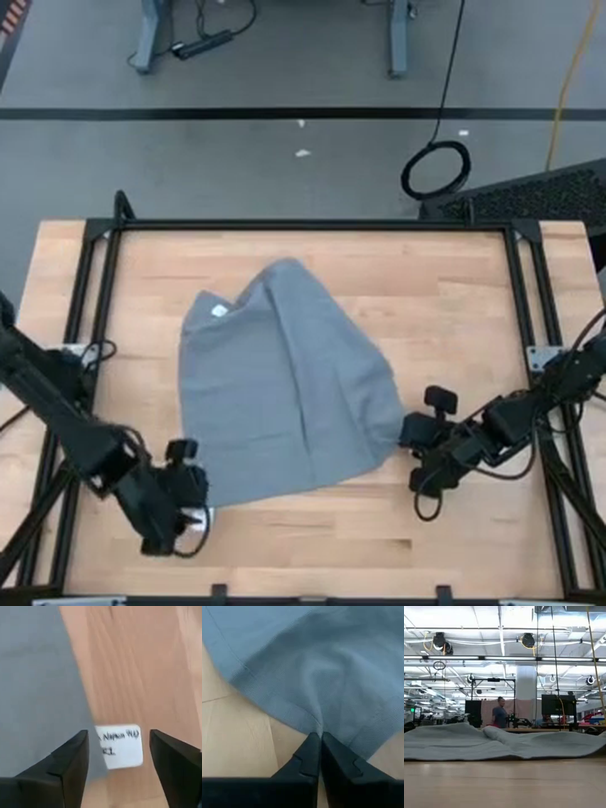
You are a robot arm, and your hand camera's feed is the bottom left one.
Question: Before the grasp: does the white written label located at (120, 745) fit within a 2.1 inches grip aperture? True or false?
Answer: true

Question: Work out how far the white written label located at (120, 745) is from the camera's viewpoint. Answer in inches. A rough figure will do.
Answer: 6 inches

